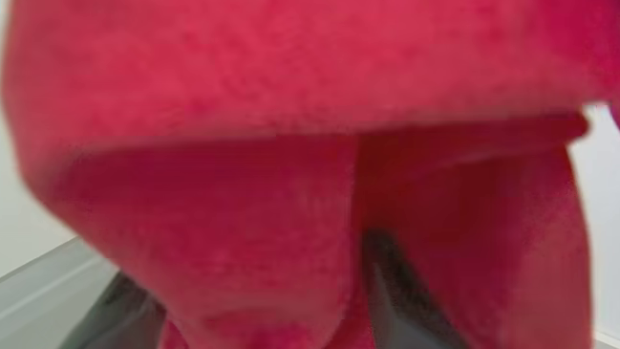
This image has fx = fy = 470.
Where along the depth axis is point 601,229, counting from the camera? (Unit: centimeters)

~58.1 cm

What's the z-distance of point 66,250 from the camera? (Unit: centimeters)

~76.0 cm

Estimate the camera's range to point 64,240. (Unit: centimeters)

~74.5 cm

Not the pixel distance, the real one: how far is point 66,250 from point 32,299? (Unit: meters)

~0.095 m

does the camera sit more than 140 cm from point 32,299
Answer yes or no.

no

